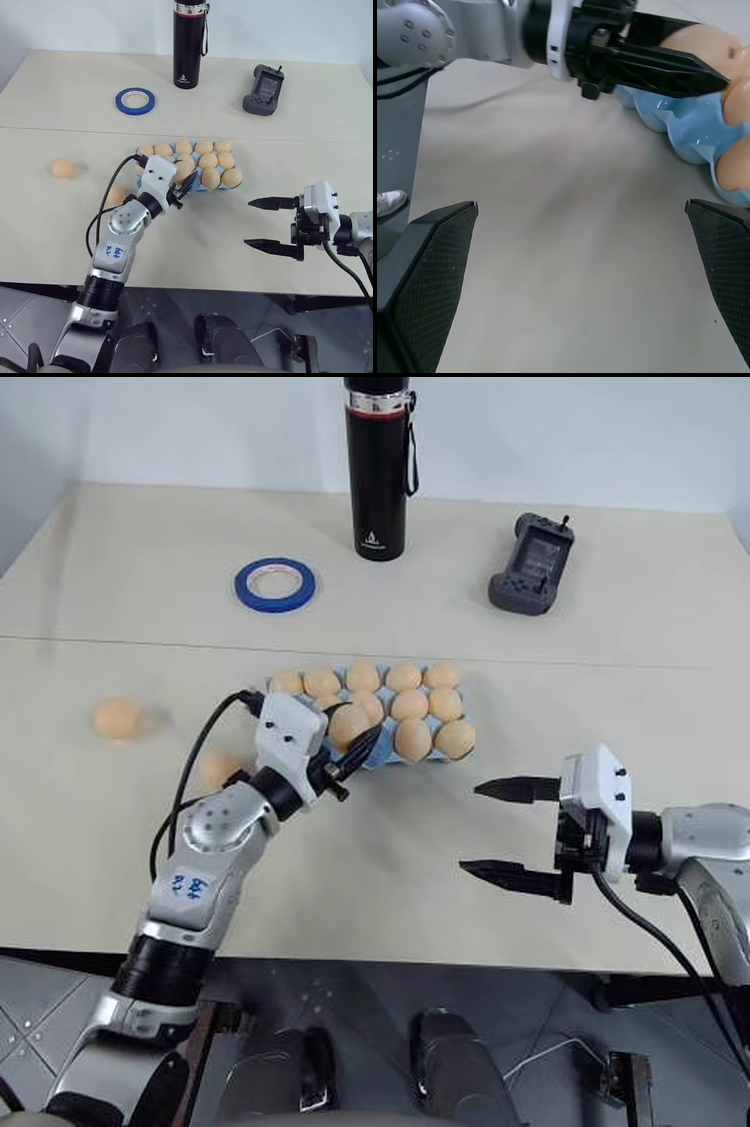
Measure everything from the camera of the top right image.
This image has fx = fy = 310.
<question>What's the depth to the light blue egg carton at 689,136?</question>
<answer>Approx. 234 millimetres.</answer>
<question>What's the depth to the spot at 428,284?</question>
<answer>Approx. 67 millimetres.</answer>
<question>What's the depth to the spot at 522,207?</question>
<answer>Approx. 231 millimetres.</answer>
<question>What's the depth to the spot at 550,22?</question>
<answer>Approx. 172 millimetres.</answer>
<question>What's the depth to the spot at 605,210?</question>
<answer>Approx. 224 millimetres.</answer>
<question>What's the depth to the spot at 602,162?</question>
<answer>Approx. 260 millimetres.</answer>
